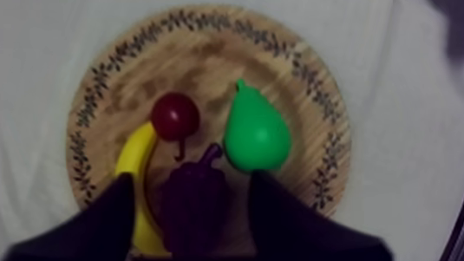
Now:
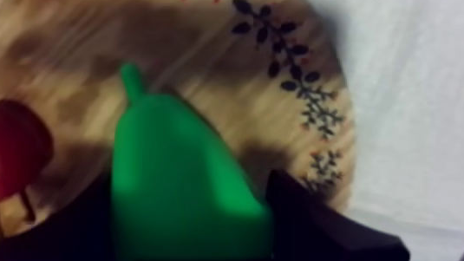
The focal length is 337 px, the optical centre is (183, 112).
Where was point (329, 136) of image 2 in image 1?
[335, 124]
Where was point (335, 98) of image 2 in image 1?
[337, 105]
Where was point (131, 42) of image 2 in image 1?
[247, 77]
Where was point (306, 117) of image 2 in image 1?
[324, 114]
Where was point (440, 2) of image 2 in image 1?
[395, 63]
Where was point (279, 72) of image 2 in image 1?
[311, 93]
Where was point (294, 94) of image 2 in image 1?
[318, 103]
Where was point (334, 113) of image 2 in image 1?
[337, 112]
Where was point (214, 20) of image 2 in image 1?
[284, 69]
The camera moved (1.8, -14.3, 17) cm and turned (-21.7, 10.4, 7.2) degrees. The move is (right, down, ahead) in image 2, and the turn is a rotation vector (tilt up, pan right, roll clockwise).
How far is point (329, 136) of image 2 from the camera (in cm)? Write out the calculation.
Match in image 1: (335, 124)
Lens distortion: too large to triangulate
Estimated depth ≈ 16.1 cm
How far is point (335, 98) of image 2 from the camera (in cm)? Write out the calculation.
Match in image 1: (337, 105)
Lens distortion: too large to triangulate
Estimated depth ≈ 15.4 cm
